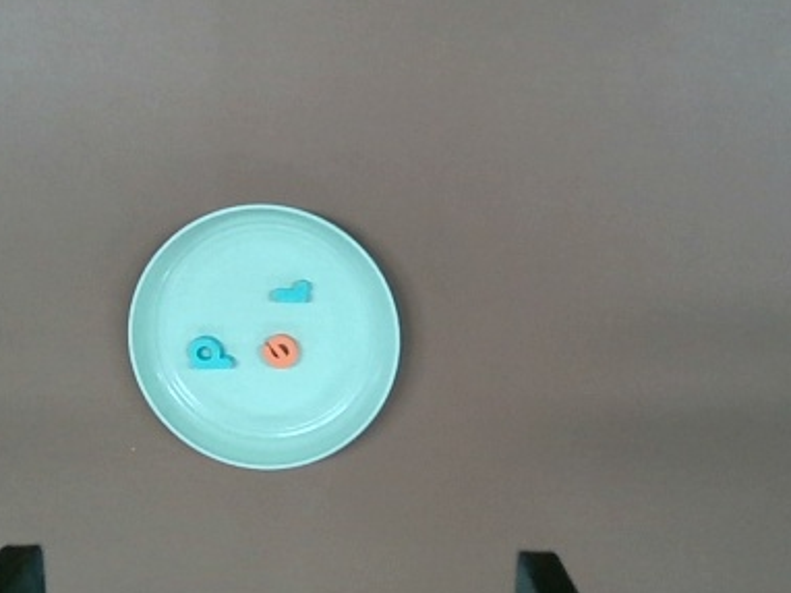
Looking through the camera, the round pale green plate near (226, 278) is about 59.4 centimetres away.
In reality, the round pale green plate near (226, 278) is 19.9 centimetres wide.
